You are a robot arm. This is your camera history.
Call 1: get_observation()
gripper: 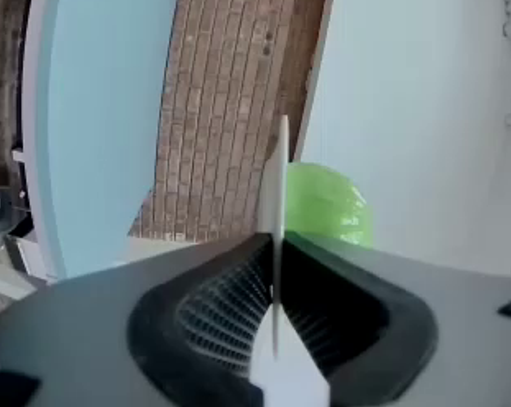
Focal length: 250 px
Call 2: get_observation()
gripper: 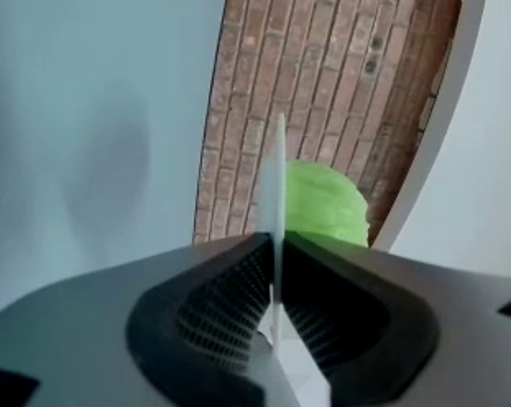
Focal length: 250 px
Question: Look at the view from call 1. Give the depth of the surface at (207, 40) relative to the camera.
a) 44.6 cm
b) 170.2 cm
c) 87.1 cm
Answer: c

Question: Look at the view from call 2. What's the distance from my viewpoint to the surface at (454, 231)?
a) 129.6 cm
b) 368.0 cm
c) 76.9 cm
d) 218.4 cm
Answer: c

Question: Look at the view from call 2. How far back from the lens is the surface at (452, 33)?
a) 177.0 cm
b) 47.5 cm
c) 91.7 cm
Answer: b

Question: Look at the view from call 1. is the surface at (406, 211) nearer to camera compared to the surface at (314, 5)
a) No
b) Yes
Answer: a

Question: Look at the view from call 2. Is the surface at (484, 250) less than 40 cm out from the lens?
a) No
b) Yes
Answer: a

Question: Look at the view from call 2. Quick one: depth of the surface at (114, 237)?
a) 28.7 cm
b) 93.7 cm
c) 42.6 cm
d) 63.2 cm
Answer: a

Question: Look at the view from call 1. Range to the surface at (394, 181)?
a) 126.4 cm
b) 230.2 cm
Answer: a

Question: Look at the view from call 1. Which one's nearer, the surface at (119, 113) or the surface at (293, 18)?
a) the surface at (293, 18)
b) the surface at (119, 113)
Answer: b

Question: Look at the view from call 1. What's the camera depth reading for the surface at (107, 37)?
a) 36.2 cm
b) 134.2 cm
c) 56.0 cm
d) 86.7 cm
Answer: a

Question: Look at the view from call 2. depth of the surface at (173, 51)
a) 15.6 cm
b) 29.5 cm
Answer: b

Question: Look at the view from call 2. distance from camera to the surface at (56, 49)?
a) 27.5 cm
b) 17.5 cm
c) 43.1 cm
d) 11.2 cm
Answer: d

